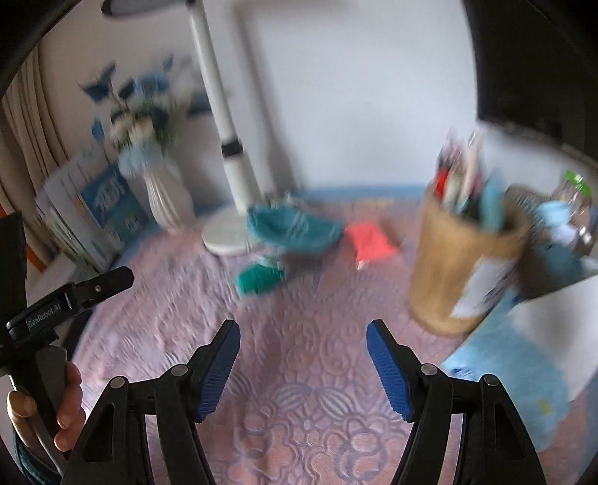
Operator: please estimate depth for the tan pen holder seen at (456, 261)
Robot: 13.1 centimetres.
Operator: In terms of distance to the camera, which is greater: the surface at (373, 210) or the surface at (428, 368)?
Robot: The surface at (373, 210).
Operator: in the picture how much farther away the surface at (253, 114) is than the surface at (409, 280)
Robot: 10.8 centimetres.
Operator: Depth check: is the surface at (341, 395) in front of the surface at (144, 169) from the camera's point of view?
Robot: Yep.
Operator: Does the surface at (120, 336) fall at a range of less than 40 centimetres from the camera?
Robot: Yep.
